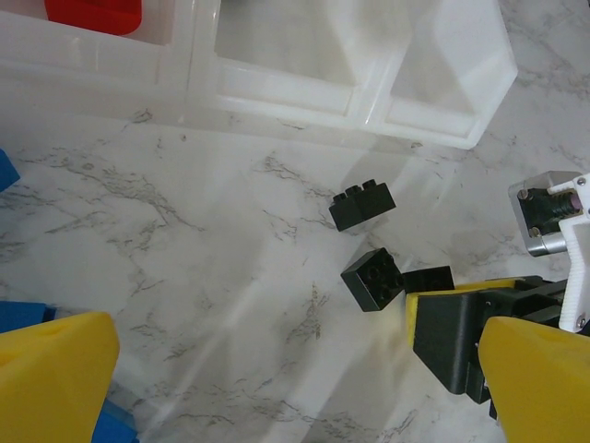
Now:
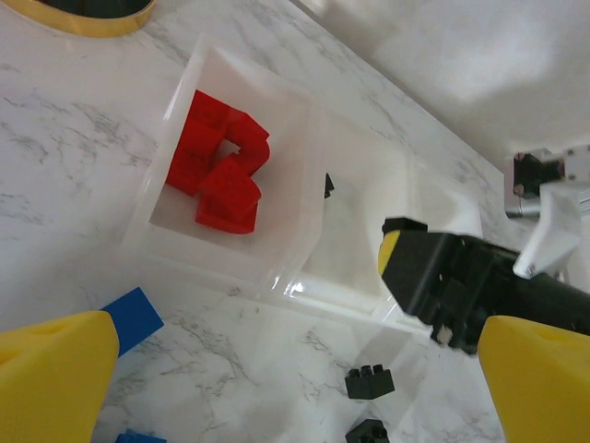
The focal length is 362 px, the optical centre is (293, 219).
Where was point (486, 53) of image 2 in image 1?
out of view
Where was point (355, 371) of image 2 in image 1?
[340, 195]
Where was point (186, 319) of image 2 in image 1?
[73, 159]
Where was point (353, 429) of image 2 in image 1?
[350, 266]
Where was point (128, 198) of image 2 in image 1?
out of view
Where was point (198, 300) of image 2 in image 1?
[87, 132]
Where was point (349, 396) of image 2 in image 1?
[339, 228]
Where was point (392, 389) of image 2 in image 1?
[392, 205]
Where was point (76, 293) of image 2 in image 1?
out of view
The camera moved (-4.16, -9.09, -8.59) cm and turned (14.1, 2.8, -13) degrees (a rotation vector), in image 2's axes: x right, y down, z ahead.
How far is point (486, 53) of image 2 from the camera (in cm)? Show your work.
Match in image 1: out of view, so can't triangulate
Depth by eye ≈ 53.1 cm
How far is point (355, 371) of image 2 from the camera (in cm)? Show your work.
Match in image 1: (340, 195)
Lens distortion: small
Corrected for the turn = (340, 195) rotated by (-14.1, -2.8, 13) degrees = (317, 293)
Parallax in y = 293 − 371 = -78 px
Pixels from centre = 293 − 219 = 74 px
Depth = (focal length × move down − pixels from centre × move ahead) ÷ parallax = (362 × (-9.09) − 74 × (-8.59)) ÷ (-78) = (-3290.58 − (-635.66)) ÷ (-78) = -2654.92 ÷ (-78) = 34.0 cm
